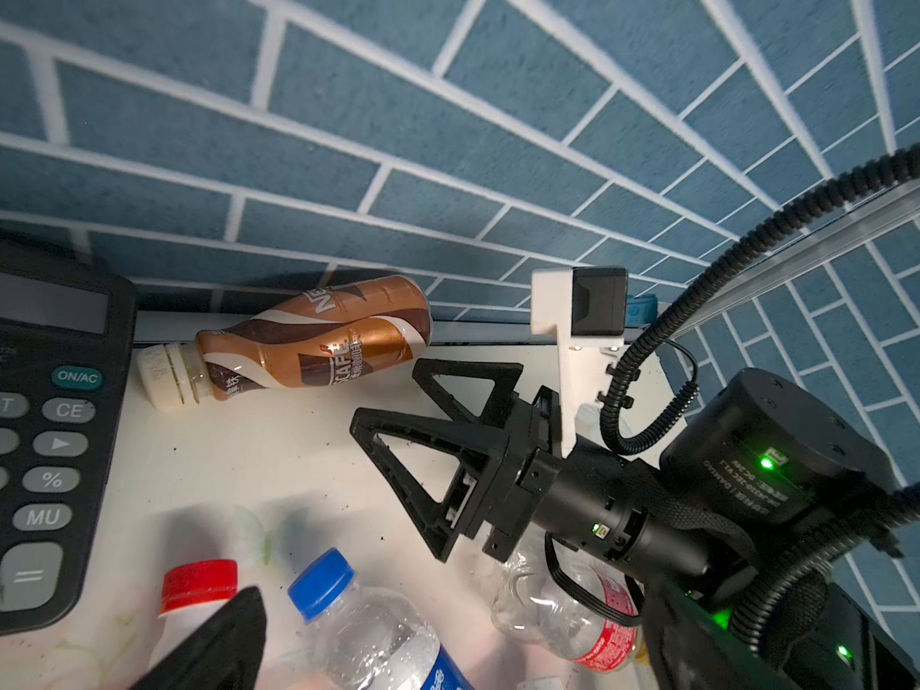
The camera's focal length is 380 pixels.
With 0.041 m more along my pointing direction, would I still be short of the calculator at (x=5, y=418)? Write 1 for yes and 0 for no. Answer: 1
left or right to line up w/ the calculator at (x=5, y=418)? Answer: Left
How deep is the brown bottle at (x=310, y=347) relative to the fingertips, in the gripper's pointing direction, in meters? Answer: Around 0.147 m
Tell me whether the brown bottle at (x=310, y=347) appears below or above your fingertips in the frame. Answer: Above
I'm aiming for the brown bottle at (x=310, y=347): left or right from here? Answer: Left
